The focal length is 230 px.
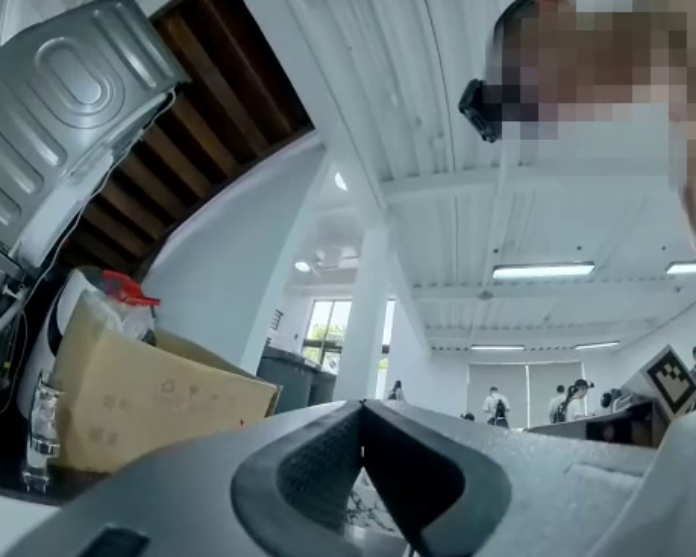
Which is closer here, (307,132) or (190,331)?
(190,331)

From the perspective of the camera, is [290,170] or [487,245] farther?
[487,245]

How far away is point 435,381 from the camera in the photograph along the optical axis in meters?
5.382

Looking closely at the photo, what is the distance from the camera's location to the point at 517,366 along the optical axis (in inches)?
199.33

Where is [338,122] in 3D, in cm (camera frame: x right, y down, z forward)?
(-7.2, -104.4, 136.7)

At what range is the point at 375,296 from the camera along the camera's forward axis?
1.768 m

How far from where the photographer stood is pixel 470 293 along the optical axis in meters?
3.059

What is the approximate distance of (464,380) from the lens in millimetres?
5128

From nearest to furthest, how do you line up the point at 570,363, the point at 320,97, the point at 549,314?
the point at 320,97 → the point at 549,314 → the point at 570,363

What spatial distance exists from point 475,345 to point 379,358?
3.741 metres

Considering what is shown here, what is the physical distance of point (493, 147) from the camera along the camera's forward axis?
4.762 feet

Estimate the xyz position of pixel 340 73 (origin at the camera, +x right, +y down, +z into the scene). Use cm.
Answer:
(-6.8, -130.1, 118.0)

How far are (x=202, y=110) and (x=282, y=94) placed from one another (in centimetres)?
57.2

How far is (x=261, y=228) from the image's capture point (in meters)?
1.298

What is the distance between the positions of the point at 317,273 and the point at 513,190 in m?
6.119

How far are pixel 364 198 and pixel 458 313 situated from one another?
10.138ft

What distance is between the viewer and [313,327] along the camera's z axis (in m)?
6.562

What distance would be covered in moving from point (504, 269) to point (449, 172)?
1.204 meters

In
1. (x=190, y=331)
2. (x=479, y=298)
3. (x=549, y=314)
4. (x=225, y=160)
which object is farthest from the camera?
(x=549, y=314)

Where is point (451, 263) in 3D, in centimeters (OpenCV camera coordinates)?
(132.8, -20.2, 277.7)

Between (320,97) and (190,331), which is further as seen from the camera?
(320,97)

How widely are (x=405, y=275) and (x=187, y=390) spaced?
9.116ft

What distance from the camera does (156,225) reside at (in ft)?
5.266
